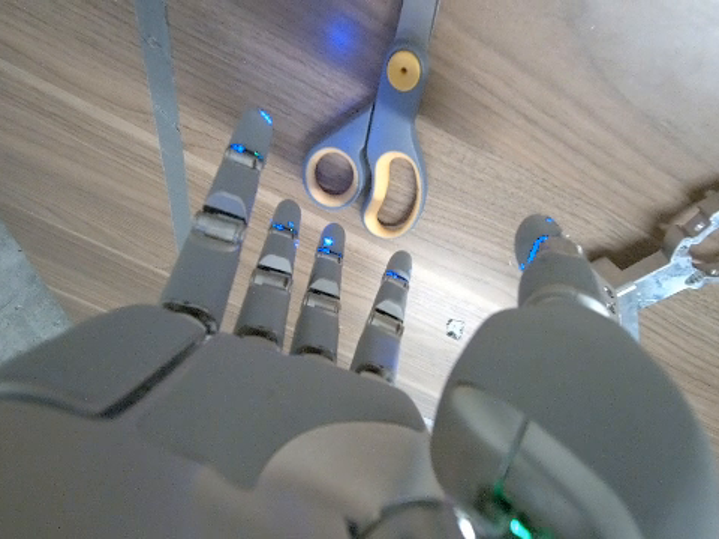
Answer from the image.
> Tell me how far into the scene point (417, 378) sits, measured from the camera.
roughly 42.8 cm
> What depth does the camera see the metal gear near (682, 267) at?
roughly 18.8 cm
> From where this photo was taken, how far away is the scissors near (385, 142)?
roughly 19.7 cm
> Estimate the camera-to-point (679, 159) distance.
roughly 16.9 cm
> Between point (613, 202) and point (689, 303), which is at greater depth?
point (689, 303)
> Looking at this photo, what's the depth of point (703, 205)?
roughly 17.4 cm
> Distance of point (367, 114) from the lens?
roughly 19.4 cm
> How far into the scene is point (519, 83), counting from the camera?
roughly 16.8 cm
